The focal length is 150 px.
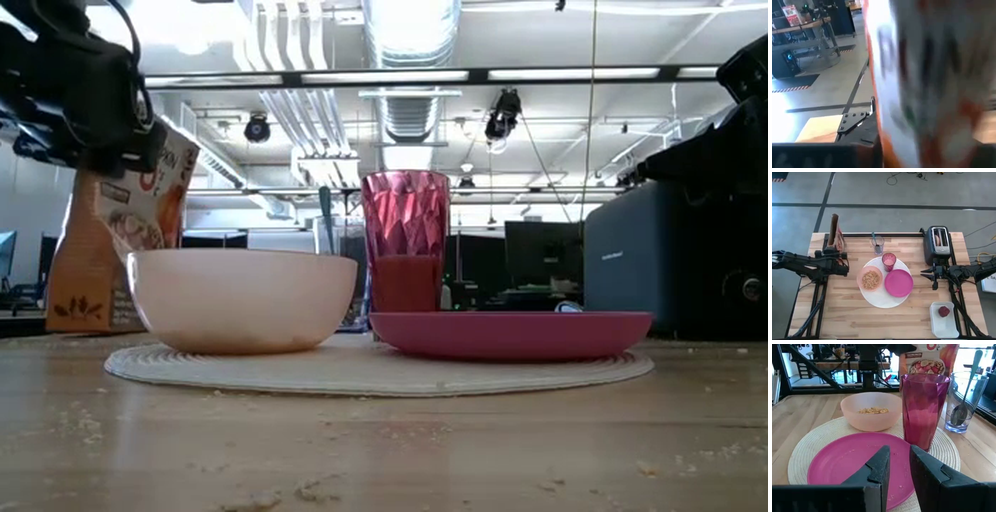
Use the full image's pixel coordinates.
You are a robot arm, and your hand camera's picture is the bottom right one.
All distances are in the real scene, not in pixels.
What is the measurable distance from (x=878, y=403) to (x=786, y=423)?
0.291 metres

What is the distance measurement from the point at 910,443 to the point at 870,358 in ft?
1.502

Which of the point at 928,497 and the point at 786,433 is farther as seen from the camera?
the point at 786,433

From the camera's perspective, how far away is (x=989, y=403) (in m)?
3.068

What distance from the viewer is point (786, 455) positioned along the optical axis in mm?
338

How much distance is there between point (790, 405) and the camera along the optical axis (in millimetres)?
608

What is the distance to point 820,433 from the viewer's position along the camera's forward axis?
41.6 centimetres

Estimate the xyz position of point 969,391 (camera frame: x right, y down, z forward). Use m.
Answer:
(0.203, -0.087, 0.352)

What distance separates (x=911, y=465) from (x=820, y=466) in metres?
0.234

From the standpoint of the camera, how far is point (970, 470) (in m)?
0.290

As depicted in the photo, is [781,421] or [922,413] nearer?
[922,413]

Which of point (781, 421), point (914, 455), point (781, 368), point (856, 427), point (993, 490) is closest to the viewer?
point (993, 490)

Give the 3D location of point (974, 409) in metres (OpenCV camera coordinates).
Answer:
(0.233, -0.049, 0.382)

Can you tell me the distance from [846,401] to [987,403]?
11.419 ft

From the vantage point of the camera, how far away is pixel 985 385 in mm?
348

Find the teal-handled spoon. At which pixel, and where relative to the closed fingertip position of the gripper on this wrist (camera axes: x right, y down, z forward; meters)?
(971, 372), offset (0.212, -0.162, 0.272)

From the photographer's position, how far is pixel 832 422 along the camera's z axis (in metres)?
0.469

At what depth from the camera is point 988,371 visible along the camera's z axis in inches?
146.62
